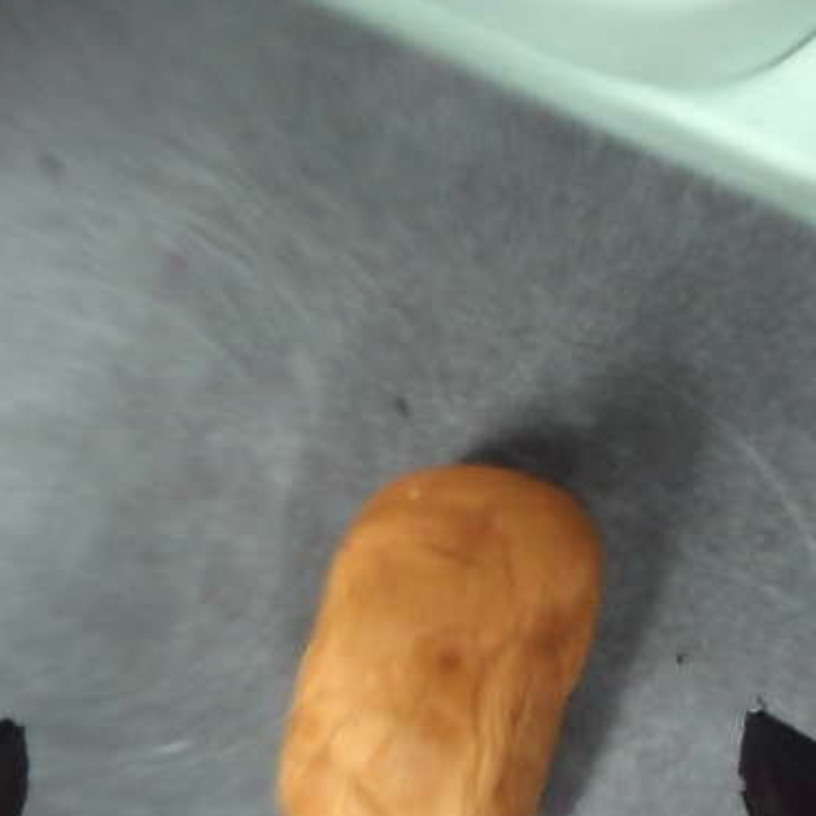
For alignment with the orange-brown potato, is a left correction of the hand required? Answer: no
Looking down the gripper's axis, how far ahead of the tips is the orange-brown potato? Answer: 0.041 metres
